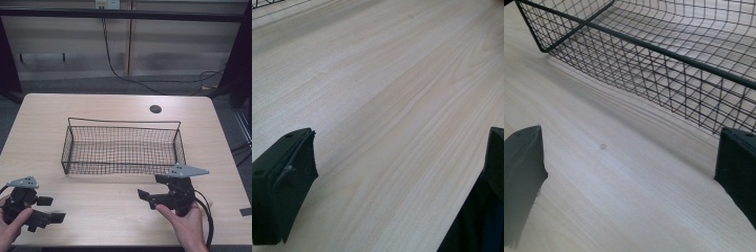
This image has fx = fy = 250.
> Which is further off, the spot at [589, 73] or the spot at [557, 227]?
The spot at [589, 73].
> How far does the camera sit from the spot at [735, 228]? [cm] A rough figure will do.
16 cm.
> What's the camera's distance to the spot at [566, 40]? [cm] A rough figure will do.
34 cm.
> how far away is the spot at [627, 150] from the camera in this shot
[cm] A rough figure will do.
21 cm.
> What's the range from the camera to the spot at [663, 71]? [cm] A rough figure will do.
27 cm.
